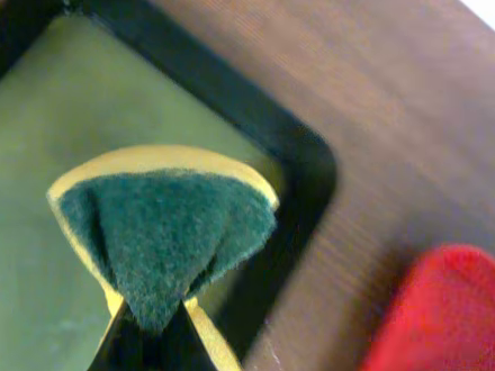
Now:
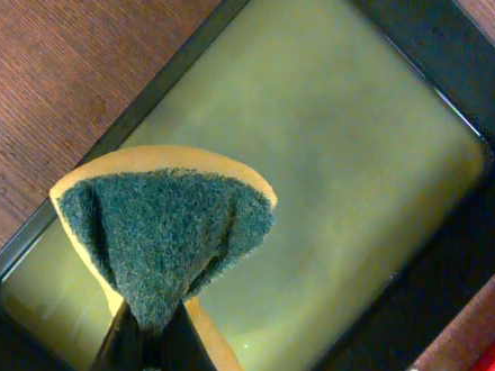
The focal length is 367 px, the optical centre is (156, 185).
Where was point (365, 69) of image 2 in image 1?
[152, 103]
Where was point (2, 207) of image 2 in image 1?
out of view
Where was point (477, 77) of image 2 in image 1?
[241, 99]
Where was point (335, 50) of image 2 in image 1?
[120, 88]
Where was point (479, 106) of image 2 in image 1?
[257, 125]
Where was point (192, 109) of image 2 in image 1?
out of view
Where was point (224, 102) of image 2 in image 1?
[11, 150]
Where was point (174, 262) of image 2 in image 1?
moved
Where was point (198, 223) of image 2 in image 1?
moved
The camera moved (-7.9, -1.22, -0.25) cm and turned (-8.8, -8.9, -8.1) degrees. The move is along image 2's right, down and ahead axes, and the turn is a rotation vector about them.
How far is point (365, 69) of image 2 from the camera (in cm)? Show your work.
In image 1: (152, 103)
Lens distortion: small
Without the rotation = (152, 103) rotated by (8.8, 8.9, 8.1) degrees = (227, 44)
Disparity in x = 227 − 365 = -138 px
Pixels from centre = 227 − 156 = 71 px
Depth = (focal length × move right − pixels from centre × move ahead) / disparity = (367 × (-7.9) − 71 × (-0.25)) / (-138) = (-2899.3 − (-17.75)) / (-138) = -2881.55 / (-138) = 20.9 cm
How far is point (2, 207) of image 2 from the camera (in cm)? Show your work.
In image 1: out of view, so can't triangulate
Estimated depth ≈ 20.0 cm
